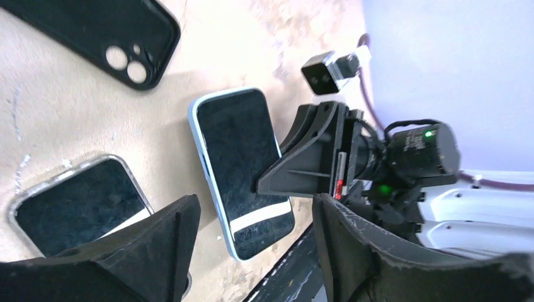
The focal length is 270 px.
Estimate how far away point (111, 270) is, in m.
0.07
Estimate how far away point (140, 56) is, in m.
0.22
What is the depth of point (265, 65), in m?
0.35
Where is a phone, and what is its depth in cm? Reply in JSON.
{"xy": [238, 148], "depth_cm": 23.3}
